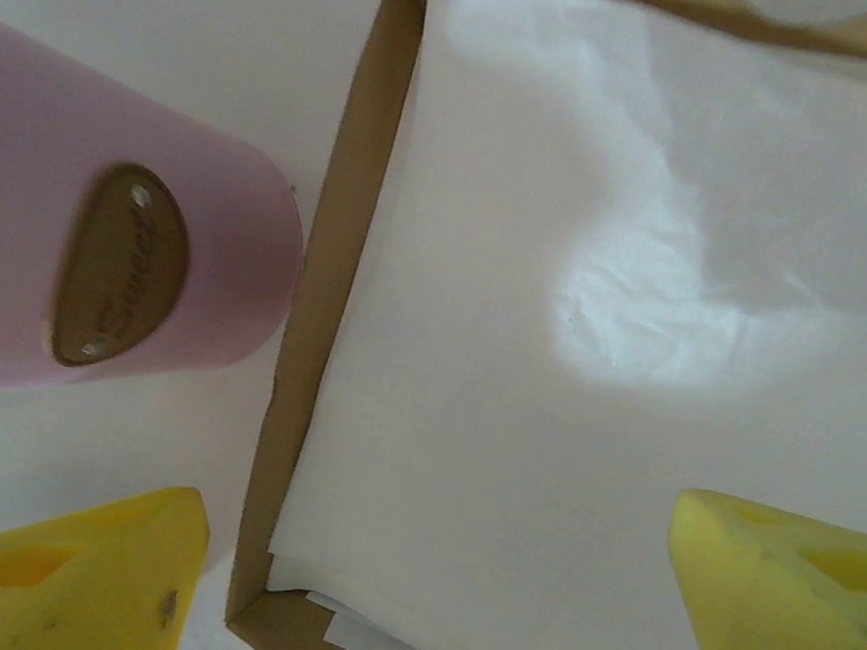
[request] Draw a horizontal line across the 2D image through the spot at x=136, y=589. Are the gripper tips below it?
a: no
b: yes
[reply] a: no
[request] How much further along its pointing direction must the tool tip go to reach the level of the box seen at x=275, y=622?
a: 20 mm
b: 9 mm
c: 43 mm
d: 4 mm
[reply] c: 43 mm
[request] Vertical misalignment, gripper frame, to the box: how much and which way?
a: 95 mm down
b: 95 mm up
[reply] a: 95 mm down
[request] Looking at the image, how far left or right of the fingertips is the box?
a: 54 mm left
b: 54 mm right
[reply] a: 54 mm left
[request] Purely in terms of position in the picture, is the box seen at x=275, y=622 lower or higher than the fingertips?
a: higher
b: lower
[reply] b: lower
